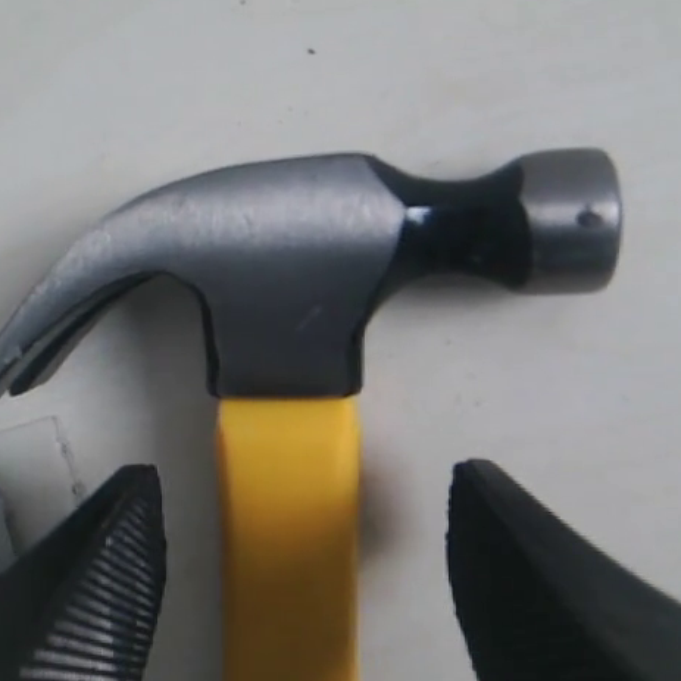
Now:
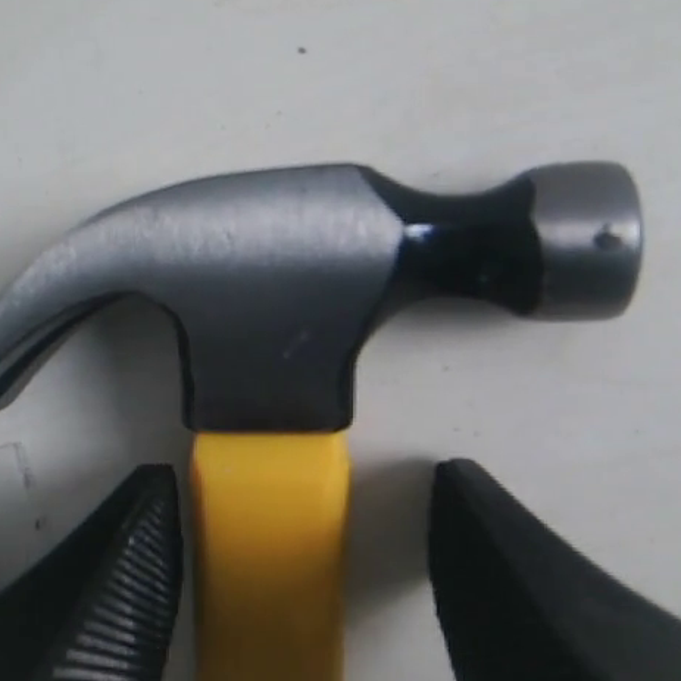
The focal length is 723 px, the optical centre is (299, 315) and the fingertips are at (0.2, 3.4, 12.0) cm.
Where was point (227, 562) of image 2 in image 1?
[250, 520]
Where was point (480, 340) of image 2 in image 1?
[478, 314]
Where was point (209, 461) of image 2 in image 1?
[233, 425]
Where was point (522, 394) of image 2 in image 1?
[517, 364]
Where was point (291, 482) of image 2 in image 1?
[307, 438]
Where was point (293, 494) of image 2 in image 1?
[309, 450]
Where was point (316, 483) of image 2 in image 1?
[330, 444]
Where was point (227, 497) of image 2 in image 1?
[249, 459]
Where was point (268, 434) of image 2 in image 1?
[285, 397]
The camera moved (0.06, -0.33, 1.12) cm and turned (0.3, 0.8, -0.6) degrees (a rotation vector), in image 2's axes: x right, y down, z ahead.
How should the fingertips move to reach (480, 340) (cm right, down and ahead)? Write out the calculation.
Match in image 1: (478, 314)
Lens distortion: small
Corrected for the turn = (478, 314) rotated by (-0.3, -0.8, 0.6) degrees = (467, 320)
Shift in y = 320 − 340 = -20 px
Pixels from centre = 320 − 315 = 5 px
Depth = (focal length × move down − pixels from centre × move ahead) / shift = (723 × (-0.33) − 5 × 1.12) / (-20) = (-238.59 − 5.6) / (-20) = -244.19 / (-20) = 12.2 cm
Right of the camera = (x − centre x) × depth / focal length = (480 − 299) × 12.2 / 723 = 3.1 cm
Down from the camera = (y − centre y) × depth / focal length = (340 − 315) × 12.2 / 723 = 0.4 cm
From the fingertips = (right, down, depth) − fingertips = (3.1, 0.4, 12.2) − (0.2, 3.4, 12.0) = (2.9, -3.0, 0.2) cm
Between the fingers? no
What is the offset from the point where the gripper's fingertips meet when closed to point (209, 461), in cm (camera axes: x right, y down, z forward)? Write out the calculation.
Match in image 1: (233, 425)
Lens distortion: small
Corrected for the turn = (233, 425) rotated by (-0.3, -0.8, 0.6) degrees = (222, 428)
Shift in y = 428 − 461 = -33 px
Pixels from centre = 428 − 315 = 113 px
Depth = (focal length × move down − pixels from centre × move ahead) / shift = (723 × (-0.33) − 113 × 1.12) / (-33) = (-238.59 − 126.56) / (-33) = -365.15 / (-33) = 11.1 cm
Right of the camera = (x − centre x) × depth / focal length = (209 − 299) × 11.1 / 723 = -1.4 cm
Down from the camera = (y − centre y) × depth / focal length = (461 − 315) × 11.1 / 723 = 2.2 cm
From the fingertips = (right, down, depth) − fingertips = (-1.4, 2.2, 11.1) − (0.2, 3.4, 12.0) = (-1.6, -1.2, -0.9) cm
Between the fingers? maybe
